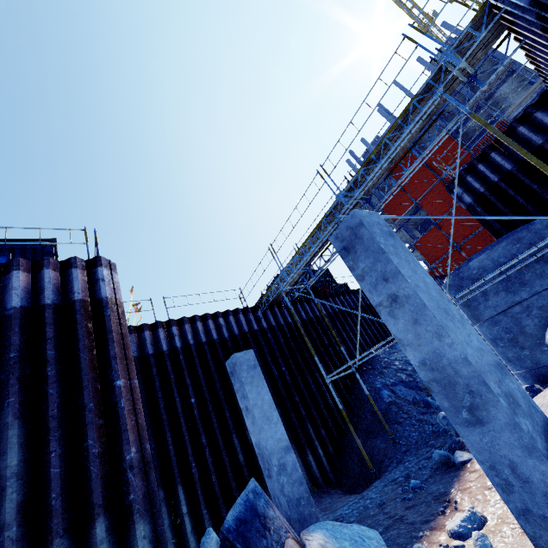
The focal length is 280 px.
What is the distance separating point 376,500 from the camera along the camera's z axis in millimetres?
6818

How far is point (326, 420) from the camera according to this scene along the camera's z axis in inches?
446

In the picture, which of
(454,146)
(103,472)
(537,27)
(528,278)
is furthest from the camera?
(454,146)

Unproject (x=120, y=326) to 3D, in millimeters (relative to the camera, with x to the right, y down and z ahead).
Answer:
(-3464, 1173, 6212)

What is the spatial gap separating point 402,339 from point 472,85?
46615 mm

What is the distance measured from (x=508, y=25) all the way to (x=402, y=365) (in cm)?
1246

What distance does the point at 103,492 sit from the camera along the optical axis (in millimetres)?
4427

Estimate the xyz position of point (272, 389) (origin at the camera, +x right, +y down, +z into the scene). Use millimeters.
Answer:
(-51, 4674, 11212)

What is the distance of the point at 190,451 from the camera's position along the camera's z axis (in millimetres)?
8603

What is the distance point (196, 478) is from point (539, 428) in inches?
345

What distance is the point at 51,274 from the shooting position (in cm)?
611

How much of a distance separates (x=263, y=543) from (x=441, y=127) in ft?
142

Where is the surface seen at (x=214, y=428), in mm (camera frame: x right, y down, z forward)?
(-2021, 5221, 9314)

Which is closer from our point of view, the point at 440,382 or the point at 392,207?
the point at 440,382

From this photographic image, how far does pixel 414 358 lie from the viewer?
10.9 ft

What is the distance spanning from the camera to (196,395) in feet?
32.1

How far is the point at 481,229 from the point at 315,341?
29835 millimetres

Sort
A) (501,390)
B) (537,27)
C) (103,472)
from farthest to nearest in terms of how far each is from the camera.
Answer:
(537,27) > (103,472) > (501,390)

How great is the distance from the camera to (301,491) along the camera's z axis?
597 cm

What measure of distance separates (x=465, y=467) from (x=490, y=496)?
1285 mm

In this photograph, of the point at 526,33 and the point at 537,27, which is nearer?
the point at 537,27

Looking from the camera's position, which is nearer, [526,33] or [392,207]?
[526,33]

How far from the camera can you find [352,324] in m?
15.6
